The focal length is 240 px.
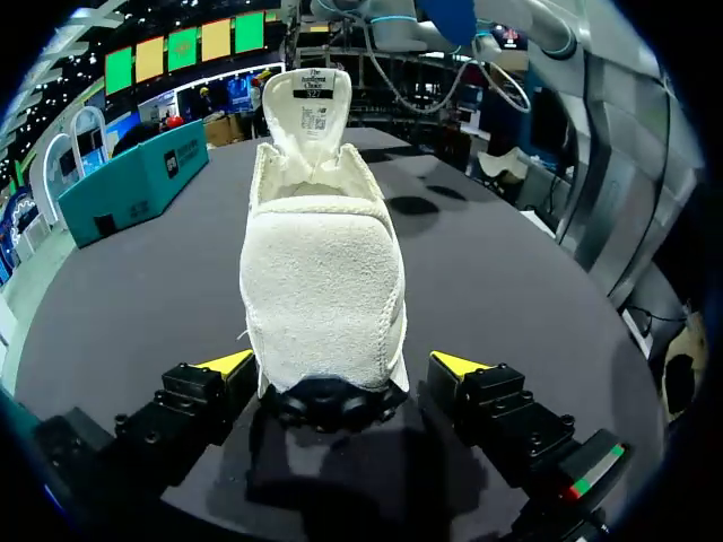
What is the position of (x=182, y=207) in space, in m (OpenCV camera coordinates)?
(-0.308, -0.114, 0.340)

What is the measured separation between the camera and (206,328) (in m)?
0.165

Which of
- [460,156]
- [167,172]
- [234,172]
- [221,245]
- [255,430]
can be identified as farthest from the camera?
[460,156]

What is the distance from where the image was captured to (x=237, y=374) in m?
0.079

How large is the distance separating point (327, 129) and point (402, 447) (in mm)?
226

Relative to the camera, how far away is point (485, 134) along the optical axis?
332.9 cm

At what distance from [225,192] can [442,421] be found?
44.5 cm

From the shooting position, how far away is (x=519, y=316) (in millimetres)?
172

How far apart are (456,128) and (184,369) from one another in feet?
11.116

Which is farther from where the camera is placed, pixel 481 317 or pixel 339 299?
pixel 481 317

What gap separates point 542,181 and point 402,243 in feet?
3.486

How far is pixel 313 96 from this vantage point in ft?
0.496

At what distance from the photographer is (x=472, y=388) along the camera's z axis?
2.54 inches

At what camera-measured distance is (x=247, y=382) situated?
8.8 centimetres

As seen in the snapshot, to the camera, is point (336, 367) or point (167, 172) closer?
point (336, 367)

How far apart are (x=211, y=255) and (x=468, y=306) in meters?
0.265

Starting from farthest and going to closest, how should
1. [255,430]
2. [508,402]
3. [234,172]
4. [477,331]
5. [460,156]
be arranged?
[460,156] > [234,172] > [477,331] > [255,430] > [508,402]

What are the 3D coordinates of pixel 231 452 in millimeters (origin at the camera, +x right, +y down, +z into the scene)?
(-74, 109, 98)

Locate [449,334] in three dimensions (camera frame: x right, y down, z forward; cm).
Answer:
(7.2, 4.8, 16.5)

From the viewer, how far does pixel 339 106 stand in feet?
0.503

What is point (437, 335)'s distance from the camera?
6.45 inches

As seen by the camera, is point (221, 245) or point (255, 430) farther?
point (221, 245)

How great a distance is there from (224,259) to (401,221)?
0.209 metres
